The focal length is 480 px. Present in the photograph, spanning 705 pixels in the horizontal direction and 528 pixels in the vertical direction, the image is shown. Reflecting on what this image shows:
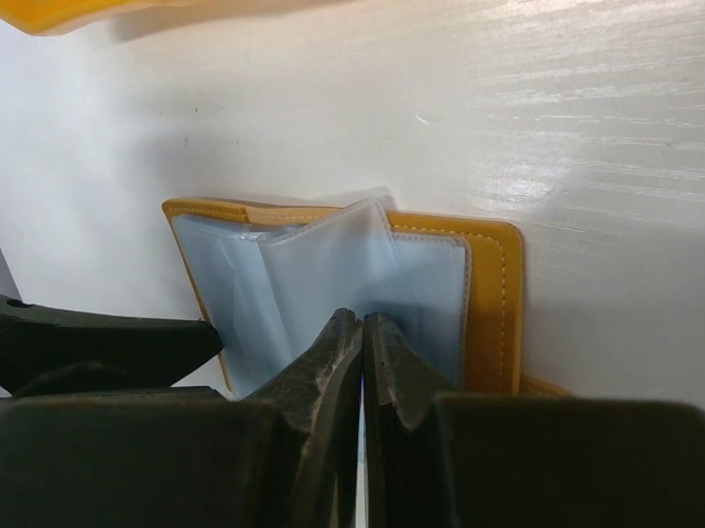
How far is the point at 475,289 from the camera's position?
4.89 inches

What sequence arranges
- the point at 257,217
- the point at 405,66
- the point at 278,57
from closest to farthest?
1. the point at 405,66
2. the point at 278,57
3. the point at 257,217

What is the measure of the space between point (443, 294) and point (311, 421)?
0.071 meters

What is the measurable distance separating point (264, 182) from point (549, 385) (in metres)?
0.116

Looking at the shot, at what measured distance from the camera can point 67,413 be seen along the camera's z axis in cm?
3.4

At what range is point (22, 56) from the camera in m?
0.293

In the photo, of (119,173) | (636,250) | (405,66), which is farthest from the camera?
(119,173)

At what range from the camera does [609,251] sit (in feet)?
0.328

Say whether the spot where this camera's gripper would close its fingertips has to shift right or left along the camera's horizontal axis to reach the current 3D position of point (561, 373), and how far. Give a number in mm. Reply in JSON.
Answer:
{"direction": "right", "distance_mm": 49}

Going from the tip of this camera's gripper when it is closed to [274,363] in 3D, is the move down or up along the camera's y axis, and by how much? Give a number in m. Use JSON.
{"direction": "down", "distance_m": 0.022}

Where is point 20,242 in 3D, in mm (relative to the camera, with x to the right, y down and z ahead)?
(-328, -21, 480)

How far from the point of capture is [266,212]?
0.173 meters

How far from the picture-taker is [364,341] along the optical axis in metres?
0.130

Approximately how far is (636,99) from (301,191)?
0.339 ft

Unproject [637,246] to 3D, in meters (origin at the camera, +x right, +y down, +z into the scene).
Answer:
(0.059, -0.004, 0.096)

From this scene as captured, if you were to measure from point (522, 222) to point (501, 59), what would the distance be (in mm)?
37

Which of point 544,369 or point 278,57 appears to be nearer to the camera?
point 544,369

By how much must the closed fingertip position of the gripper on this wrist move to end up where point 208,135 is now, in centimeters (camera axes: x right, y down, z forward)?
(-6.0, -6.8, 3.8)

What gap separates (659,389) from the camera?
0.338ft

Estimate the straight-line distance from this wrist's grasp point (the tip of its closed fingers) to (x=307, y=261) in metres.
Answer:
0.027

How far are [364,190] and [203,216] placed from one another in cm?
8.7

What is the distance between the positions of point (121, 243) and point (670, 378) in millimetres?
286

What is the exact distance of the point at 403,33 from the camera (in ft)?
0.378

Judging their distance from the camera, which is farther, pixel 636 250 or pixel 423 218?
pixel 423 218

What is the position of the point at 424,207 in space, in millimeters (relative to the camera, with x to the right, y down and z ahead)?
(20, -15, 129)

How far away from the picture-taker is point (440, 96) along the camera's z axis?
0.114 meters
